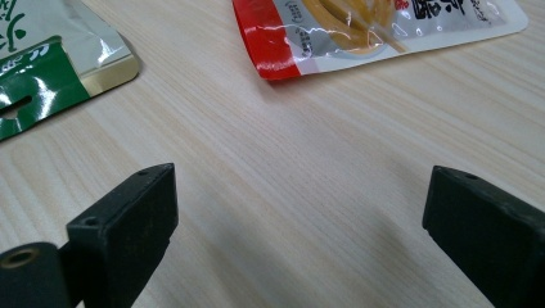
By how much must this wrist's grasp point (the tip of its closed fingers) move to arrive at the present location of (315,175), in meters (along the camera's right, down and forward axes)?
(0.011, 0.003, 0.013)

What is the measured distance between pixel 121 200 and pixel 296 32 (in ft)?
0.394

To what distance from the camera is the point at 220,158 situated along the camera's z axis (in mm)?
130

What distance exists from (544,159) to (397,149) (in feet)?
0.210

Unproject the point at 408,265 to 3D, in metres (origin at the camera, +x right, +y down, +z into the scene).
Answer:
(0.052, 0.043, 0.107)

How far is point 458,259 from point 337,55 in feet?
0.356

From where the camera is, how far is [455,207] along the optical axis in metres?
0.076

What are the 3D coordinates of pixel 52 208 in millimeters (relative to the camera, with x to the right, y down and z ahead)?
(-96, 24, 121)

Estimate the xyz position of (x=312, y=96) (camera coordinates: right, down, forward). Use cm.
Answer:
(2.1, -3.0, 14.5)

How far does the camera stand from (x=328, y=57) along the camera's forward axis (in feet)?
0.477

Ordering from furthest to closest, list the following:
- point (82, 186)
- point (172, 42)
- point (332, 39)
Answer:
1. point (172, 42)
2. point (332, 39)
3. point (82, 186)

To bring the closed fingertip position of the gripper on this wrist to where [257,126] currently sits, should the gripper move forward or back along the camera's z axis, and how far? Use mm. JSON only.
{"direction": "forward", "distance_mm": 25}

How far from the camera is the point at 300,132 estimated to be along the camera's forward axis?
13.5 cm

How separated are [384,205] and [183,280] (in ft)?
0.284

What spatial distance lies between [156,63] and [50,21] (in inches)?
2.56

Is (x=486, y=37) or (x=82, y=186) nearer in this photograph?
(x=82, y=186)

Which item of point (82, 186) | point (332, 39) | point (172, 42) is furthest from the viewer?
point (172, 42)

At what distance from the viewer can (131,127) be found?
0.139 meters

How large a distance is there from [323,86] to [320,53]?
0.017 metres

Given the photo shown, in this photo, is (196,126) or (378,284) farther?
(196,126)

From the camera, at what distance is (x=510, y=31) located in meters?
0.161

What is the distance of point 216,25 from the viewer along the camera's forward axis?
0.173m

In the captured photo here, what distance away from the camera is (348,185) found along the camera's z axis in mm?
122

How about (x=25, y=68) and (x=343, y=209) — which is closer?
(x=343, y=209)

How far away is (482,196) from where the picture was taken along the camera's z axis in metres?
0.067

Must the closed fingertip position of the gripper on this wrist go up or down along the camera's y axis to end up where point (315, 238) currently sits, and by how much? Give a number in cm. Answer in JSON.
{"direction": "down", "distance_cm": 2.7}

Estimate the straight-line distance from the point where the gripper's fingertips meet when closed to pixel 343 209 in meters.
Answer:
0.028
